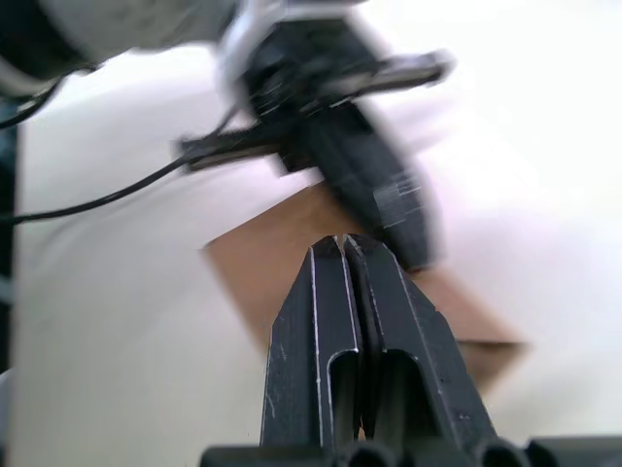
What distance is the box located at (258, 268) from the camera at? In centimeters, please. About 13.3 centimeters.
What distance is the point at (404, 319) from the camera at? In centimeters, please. About 6.6 centimeters.
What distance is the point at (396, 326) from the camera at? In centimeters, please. About 6.4 centimeters.
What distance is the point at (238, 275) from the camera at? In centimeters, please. About 13.3 centimeters.
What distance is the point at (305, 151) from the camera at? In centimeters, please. About 14.3 centimeters.
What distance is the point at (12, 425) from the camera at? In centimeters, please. About 17.9 centimeters.
